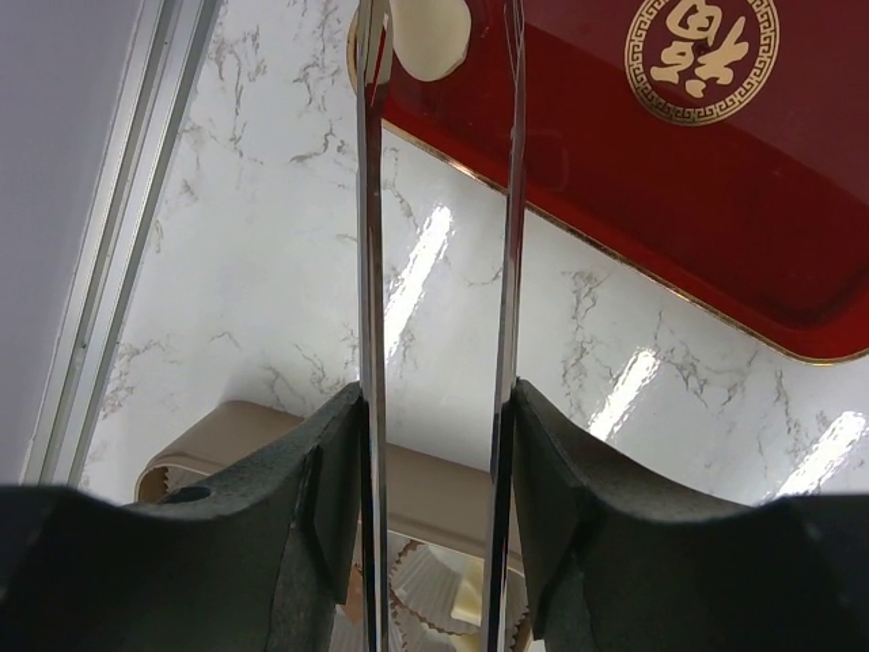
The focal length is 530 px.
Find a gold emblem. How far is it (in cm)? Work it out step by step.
Pixel: (698, 55)
Endpoints: (626, 63), (773, 63)
Span in the image = 773 - 626 = 147 px
True span ≈ 5.3 cm
Distance from the camera = focal length × true span / span in the image = 530 × 5.3 / 147 = 19.1 cm
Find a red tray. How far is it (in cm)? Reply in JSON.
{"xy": [723, 184], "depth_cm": 21.2}
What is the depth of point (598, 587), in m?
0.06
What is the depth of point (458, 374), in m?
0.26
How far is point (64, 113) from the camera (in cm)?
25.3
